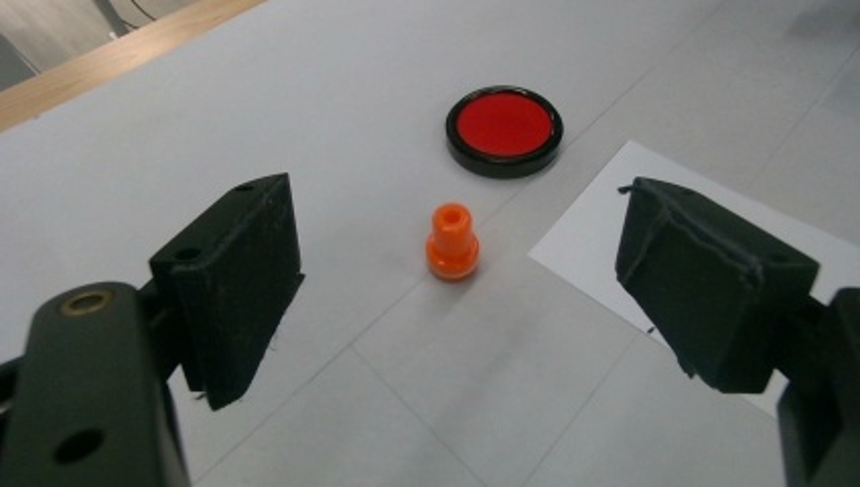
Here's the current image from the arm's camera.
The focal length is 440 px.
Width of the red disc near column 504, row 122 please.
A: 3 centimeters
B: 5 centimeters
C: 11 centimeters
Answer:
B
